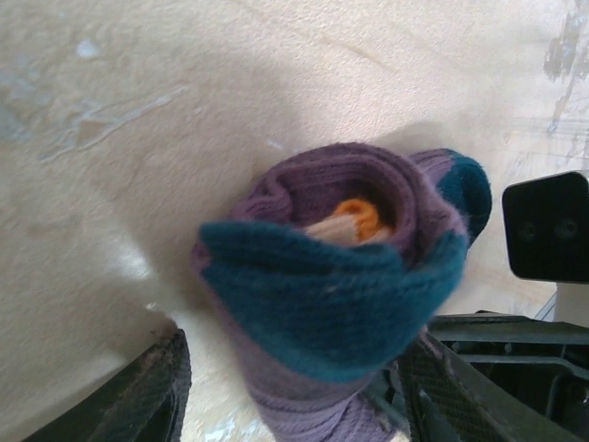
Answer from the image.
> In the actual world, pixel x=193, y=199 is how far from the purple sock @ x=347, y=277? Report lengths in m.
0.041
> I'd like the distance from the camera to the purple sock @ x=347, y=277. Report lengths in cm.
7.5
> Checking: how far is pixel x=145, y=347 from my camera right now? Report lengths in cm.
9.0
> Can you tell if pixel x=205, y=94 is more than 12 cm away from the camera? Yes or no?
No.
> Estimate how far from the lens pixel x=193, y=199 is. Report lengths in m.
0.089
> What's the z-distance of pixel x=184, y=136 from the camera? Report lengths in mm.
83
